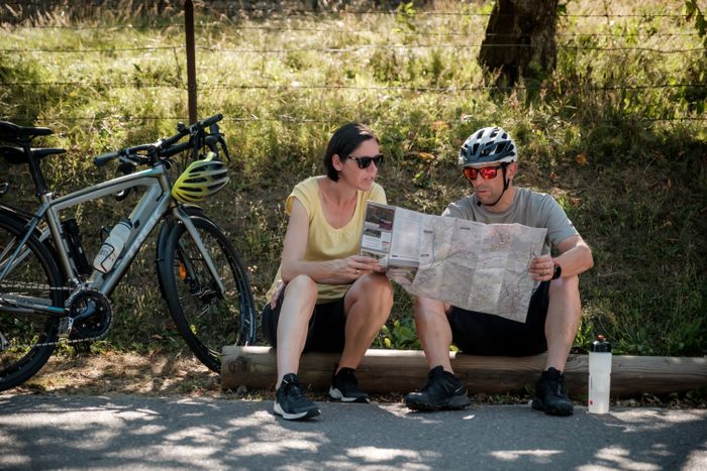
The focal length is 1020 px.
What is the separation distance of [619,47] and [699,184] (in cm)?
243

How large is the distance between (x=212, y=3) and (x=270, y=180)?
24.0 ft

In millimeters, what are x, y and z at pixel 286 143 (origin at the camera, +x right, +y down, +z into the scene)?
(-574, -785, 8672)

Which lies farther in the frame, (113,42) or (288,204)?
(113,42)

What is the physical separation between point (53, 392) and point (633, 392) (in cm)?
329

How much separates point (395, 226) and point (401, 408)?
3.39ft

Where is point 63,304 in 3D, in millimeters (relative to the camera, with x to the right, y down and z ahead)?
(-1664, 393, 5816)

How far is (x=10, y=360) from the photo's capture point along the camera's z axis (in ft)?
20.2

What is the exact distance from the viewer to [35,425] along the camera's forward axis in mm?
4949

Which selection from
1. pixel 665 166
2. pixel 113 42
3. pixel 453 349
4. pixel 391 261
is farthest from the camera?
pixel 113 42

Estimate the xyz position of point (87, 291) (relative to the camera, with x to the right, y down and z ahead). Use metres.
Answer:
(-1.53, 0.32, 5.82)

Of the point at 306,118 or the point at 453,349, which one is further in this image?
the point at 306,118

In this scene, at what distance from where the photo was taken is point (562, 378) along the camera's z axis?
5340 millimetres

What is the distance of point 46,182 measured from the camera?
8.22 m

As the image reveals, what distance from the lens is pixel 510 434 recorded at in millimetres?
4965

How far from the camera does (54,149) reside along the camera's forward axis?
19.5 feet

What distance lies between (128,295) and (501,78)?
443 cm

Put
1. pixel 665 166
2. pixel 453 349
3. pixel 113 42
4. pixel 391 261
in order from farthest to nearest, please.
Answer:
1. pixel 113 42
2. pixel 665 166
3. pixel 453 349
4. pixel 391 261

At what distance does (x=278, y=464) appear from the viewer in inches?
176

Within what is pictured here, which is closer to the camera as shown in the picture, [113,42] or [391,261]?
[391,261]

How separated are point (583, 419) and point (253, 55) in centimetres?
704

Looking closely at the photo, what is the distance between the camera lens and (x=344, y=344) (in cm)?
561

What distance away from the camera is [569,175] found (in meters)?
8.45
